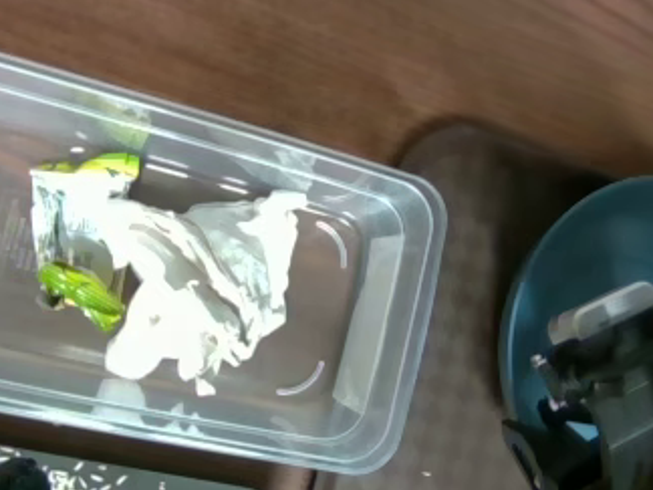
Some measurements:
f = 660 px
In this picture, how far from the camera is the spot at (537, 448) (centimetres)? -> Roughly 29.0 centimetres.
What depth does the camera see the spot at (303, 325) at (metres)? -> Roughly 0.372 metres.
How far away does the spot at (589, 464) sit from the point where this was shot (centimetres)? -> 26.6 centimetres, roughly.
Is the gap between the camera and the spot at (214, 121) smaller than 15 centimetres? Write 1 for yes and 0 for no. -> 0
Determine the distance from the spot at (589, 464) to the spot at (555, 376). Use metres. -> Looks like 0.046 metres.
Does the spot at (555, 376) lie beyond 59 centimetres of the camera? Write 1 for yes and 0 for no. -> 0
